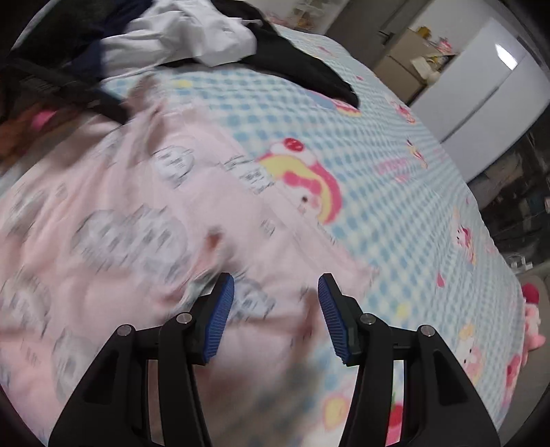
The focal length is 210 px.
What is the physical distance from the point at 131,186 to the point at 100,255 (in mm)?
55

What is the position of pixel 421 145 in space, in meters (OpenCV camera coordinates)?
(0.581, -0.304, 0.634)

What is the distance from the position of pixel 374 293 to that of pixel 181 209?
0.648ft

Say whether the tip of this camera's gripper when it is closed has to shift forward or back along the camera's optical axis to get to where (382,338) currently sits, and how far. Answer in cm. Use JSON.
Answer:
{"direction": "back", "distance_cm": 7.0}

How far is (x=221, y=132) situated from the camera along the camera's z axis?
19.0 cm

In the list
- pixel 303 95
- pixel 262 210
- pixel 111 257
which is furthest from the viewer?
pixel 303 95

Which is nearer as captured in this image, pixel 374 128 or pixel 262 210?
pixel 262 210

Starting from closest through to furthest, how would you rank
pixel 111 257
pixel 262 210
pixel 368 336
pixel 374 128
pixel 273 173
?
pixel 368 336, pixel 111 257, pixel 262 210, pixel 273 173, pixel 374 128

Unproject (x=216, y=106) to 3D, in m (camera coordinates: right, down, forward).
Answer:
(-0.070, -0.143, 0.224)

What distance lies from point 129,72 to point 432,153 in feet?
3.187

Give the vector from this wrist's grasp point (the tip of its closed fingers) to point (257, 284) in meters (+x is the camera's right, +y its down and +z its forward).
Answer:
(-0.012, 0.004, 0.006)

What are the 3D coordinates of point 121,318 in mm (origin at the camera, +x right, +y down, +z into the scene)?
(-83, 52, 85)

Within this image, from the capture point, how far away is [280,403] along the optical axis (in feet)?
0.353

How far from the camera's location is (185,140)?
0.169m

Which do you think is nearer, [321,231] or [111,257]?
[111,257]

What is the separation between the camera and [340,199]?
0.237 m

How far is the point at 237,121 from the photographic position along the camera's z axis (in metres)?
0.228

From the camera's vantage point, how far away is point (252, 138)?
0.226 metres

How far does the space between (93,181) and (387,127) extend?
0.678 metres

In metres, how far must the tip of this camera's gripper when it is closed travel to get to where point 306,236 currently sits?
0.060

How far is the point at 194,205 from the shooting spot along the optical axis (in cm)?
14.5

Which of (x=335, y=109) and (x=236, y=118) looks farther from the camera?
(x=335, y=109)

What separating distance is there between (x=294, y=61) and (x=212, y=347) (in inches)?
19.27

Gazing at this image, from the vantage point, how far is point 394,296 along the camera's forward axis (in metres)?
0.203

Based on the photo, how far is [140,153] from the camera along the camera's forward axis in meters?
0.145

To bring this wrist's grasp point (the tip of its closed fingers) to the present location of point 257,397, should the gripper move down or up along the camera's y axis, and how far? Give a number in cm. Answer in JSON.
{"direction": "down", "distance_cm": 7.9}

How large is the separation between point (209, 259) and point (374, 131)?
1.594 feet
